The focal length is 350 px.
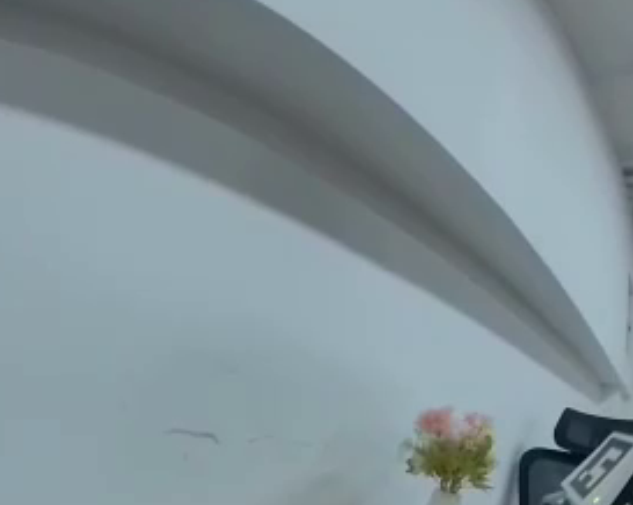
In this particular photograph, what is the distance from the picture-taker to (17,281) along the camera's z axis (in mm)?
338

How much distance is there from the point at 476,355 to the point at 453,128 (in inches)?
22.70

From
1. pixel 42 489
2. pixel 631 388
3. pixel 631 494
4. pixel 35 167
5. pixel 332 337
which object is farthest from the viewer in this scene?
pixel 631 388

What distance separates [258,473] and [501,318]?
33.39 inches

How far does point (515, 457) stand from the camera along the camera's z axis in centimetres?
98.2

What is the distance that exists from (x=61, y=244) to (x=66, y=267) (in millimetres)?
29

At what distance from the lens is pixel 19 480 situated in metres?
0.272

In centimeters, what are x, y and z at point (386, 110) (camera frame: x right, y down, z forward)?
(10.0, -21.4, 53.4)

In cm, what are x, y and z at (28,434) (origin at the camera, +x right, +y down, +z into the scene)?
(-33.9, 18.3, 29.7)

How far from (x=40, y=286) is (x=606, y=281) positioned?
1961 millimetres

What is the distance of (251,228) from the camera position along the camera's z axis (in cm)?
53.1

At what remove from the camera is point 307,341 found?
0.551 metres

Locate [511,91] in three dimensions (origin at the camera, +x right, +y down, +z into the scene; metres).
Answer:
(0.470, -0.427, 0.840)

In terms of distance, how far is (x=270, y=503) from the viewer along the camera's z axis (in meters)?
0.445

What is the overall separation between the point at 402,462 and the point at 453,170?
1.927 feet

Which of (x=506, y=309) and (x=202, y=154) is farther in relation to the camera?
(x=506, y=309)

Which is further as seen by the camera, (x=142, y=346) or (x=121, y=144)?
(x=121, y=144)

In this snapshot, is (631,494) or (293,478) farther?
(293,478)

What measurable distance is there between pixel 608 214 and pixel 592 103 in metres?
0.699

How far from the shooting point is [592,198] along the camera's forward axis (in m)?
1.336

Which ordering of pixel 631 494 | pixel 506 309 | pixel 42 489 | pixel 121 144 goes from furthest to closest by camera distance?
pixel 506 309
pixel 121 144
pixel 42 489
pixel 631 494

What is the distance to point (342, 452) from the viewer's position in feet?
1.792

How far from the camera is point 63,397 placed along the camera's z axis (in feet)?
1.095
